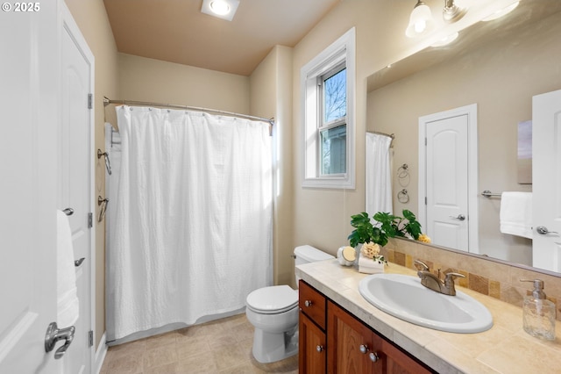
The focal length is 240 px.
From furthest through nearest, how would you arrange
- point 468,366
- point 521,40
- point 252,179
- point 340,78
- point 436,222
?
point 252,179 > point 340,78 > point 436,222 > point 521,40 > point 468,366

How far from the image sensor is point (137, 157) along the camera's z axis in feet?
6.50

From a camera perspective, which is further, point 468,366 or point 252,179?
point 252,179

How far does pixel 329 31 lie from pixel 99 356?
2963 millimetres

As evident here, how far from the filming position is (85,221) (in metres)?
1.44

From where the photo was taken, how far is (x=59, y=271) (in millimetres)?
789

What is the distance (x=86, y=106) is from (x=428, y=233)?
210cm

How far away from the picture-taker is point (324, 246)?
6.54 feet

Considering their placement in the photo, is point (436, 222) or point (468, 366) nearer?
point (468, 366)

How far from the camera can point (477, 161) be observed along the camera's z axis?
41.7 inches

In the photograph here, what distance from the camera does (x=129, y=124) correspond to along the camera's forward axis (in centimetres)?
196

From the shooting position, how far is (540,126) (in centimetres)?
88

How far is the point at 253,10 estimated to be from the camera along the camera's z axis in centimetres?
190

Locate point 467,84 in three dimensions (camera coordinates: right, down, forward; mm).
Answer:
(847, -462, 1089)

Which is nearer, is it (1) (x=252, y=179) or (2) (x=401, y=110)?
(2) (x=401, y=110)

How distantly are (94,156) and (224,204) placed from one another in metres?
1.08

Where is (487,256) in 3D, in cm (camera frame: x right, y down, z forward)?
(88, 30, 103)

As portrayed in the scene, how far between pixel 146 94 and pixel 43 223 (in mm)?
2474

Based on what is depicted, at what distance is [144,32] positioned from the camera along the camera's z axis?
2156mm

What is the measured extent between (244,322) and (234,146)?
1.68 metres

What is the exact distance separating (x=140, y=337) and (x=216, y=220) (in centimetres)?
113

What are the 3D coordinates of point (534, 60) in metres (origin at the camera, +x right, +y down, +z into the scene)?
(0.96, -0.48, 0.91)

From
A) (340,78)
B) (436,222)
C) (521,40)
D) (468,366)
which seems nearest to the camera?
(468,366)
